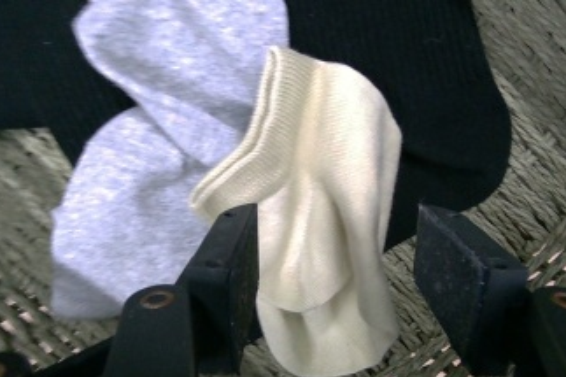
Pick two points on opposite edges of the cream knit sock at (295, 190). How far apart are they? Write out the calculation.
Real size ≈ 12.5 cm
Edges: (292, 370), (298, 55)
Size in pixels = √((298 - 292)² + (370 - 55)²) = 315 px
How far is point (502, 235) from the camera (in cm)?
16.7
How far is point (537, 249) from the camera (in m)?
0.162
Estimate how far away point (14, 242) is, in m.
0.174
